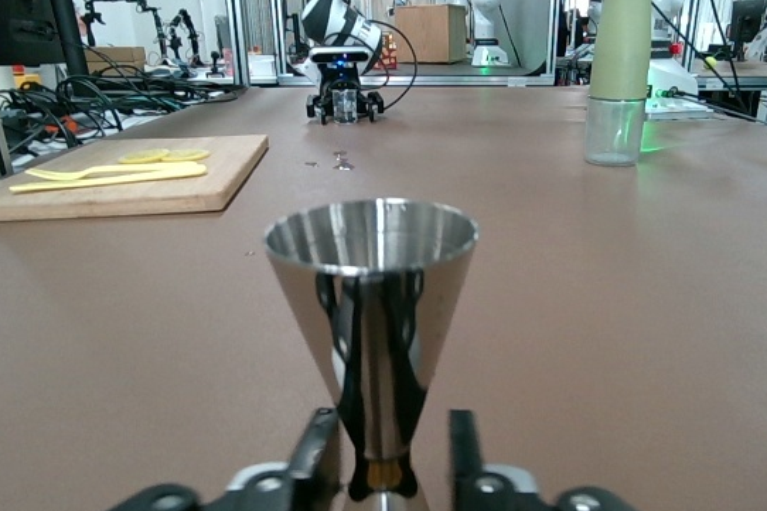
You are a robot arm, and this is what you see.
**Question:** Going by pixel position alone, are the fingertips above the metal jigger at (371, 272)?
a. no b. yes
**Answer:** a. no

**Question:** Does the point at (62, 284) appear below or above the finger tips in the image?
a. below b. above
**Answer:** b. above

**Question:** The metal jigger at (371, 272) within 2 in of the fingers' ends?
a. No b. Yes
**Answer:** a. No

